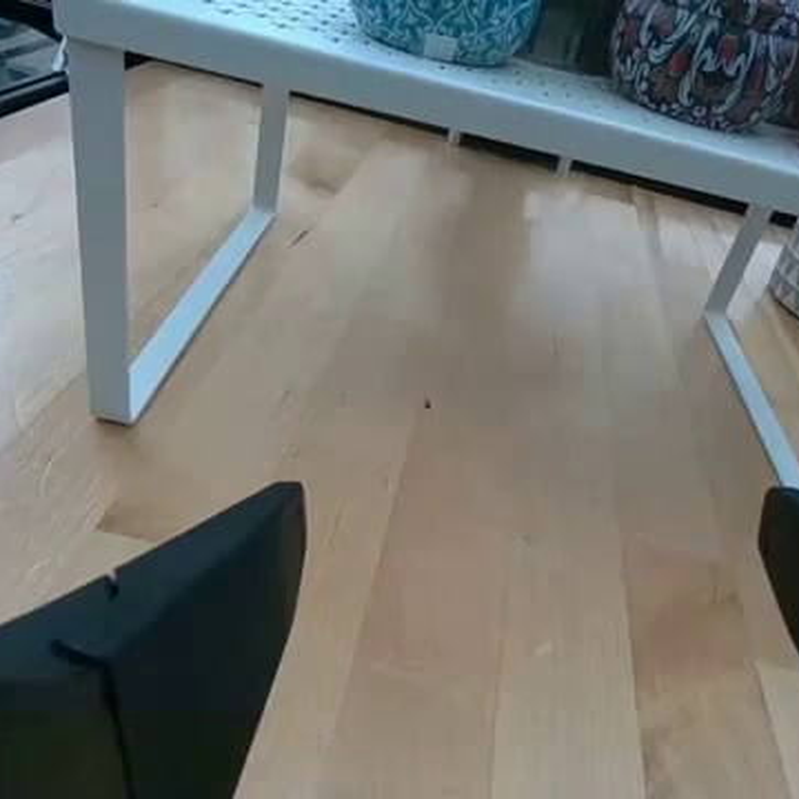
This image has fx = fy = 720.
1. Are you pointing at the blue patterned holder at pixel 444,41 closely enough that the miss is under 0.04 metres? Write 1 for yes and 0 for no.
0
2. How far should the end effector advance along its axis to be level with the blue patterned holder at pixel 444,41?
Around 0.139 metres to go.
